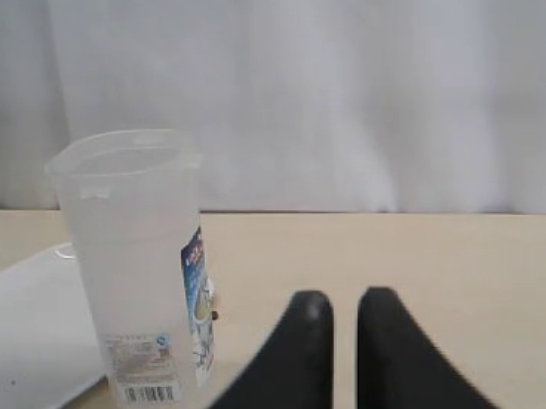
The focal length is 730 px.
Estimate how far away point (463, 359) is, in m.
0.491
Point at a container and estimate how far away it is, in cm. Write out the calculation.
Pixel: (125, 183)
Edges: (86, 291), (204, 257)
Apparent size = √((204 − 86)² + (291 − 257)²) = 123 px
Physical size ≈ 6.9 cm
Distance from the camera = focal length × physical size ÷ apparent size = 730 × 6.9 ÷ 123 = 41.0 cm
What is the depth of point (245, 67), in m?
0.685
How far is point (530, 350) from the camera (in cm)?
49.3
